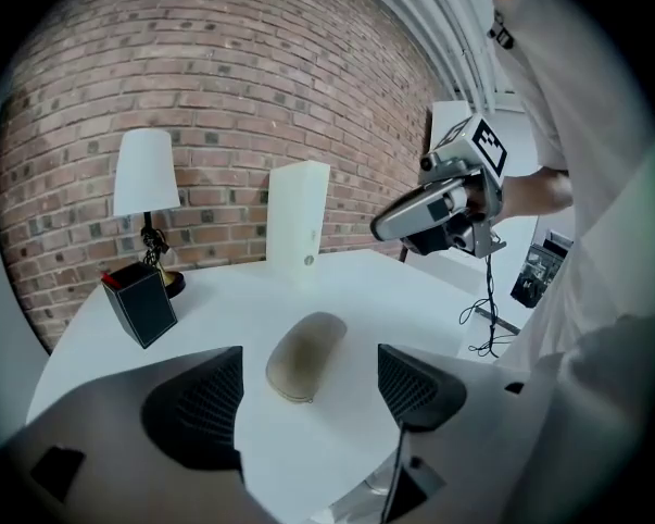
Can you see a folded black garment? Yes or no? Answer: No.
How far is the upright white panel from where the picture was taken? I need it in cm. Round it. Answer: 39 centimeters.
